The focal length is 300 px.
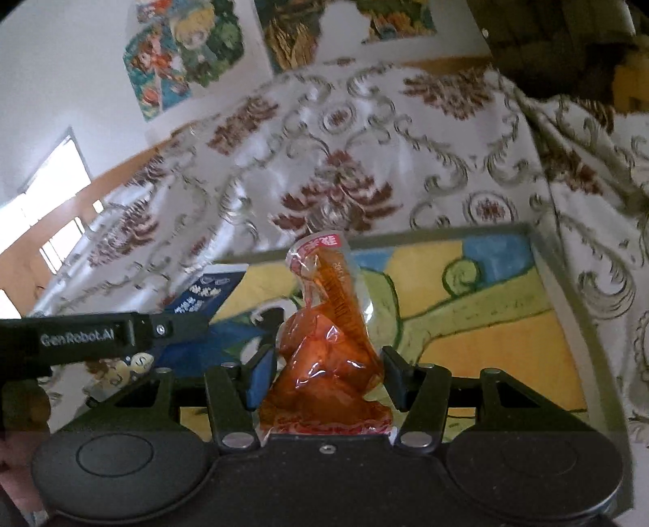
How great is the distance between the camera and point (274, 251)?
0.328 meters

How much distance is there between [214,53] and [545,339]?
1.137 metres

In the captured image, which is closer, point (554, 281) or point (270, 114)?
point (554, 281)

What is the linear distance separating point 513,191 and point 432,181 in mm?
110

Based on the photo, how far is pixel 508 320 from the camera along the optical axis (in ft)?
0.650

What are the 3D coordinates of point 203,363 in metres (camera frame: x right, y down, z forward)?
(-0.116, 0.078, 0.258)

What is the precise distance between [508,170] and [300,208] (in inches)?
11.39

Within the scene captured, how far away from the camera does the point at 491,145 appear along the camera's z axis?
363 mm

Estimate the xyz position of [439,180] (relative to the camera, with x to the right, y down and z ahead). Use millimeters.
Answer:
(145, -130, 366)

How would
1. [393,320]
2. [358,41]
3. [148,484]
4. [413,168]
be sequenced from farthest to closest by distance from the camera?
[358,41] → [413,168] → [393,320] → [148,484]

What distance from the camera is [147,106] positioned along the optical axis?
88.3 cm

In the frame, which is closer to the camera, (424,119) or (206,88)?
(424,119)

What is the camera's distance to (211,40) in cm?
72.7

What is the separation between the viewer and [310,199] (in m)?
0.412

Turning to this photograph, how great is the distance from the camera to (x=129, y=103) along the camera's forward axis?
2.857 ft

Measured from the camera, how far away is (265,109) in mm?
509

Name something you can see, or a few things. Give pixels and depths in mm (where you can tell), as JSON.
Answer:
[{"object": "tray", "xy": [543, 259], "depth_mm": 208}, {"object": "blue sachet", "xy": [207, 296]}]

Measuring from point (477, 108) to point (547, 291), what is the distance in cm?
35.6
